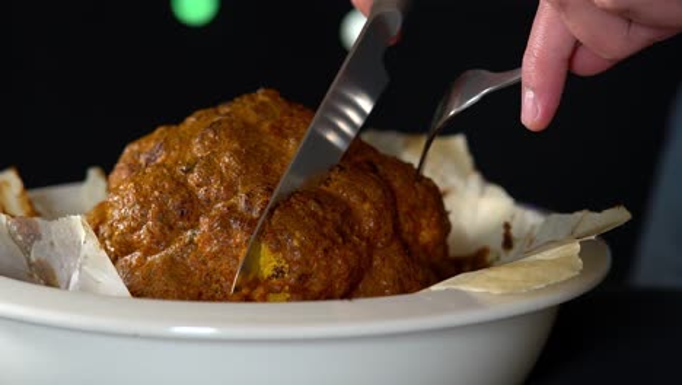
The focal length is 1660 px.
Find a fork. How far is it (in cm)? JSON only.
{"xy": [465, 99], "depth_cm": 99.5}
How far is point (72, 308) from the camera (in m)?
0.821
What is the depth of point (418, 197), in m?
0.985
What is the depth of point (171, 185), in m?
0.933
